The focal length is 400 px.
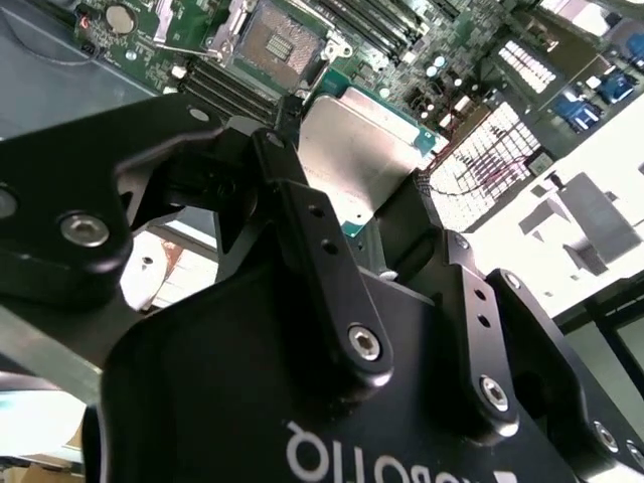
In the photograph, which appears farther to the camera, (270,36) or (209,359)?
(270,36)

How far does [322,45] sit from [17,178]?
298mm

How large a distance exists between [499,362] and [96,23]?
14.69 inches

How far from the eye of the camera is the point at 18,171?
0.07m

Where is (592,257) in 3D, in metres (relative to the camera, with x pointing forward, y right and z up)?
(0.469, 0.324, -0.020)

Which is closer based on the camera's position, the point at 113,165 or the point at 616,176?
the point at 113,165

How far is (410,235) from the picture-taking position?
0.14 metres

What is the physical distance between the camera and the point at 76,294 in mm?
62

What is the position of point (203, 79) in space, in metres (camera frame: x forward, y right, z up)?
(0.341, -0.100, 0.138)

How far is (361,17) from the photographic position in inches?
12.01

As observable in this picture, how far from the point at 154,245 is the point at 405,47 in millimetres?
353

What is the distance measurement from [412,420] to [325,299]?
0.03 metres

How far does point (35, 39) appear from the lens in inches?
12.29

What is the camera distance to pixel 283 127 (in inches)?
5.42

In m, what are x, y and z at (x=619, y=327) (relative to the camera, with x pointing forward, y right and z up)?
(1.444, 1.097, -0.320)

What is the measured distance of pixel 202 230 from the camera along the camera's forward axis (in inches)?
10.57

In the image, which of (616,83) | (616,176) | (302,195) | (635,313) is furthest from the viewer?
(635,313)

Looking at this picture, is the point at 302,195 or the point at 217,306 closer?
the point at 217,306

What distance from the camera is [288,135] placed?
0.14m

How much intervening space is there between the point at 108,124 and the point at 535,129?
267 mm

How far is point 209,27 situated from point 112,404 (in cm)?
32.7

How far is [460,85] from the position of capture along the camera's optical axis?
1.104 ft

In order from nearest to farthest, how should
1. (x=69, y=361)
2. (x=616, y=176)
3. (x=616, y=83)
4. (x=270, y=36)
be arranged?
1. (x=69, y=361)
2. (x=616, y=83)
3. (x=270, y=36)
4. (x=616, y=176)
